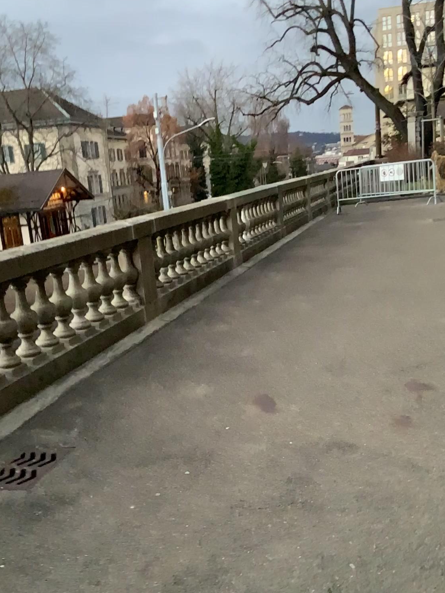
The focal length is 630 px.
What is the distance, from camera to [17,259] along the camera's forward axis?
186 inches

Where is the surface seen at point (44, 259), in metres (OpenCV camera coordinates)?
(-1.40, -0.29, 4.94)

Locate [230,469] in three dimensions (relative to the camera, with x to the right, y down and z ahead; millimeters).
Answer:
(40, 881, 3238)

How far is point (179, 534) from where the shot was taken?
105 inches

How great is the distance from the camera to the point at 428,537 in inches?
97.3

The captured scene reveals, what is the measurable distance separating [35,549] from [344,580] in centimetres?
132

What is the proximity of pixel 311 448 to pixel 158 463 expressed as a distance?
2.68 ft

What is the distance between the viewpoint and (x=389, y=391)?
4.02 metres

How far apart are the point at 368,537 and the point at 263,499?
1.78ft

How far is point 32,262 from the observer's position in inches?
191

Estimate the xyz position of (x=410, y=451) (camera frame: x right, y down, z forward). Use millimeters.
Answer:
(933, 770, 3188)

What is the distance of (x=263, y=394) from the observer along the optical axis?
4.17 m

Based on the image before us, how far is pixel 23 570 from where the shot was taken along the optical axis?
2.57 metres

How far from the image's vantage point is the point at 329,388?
4188 millimetres

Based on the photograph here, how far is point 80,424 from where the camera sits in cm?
410
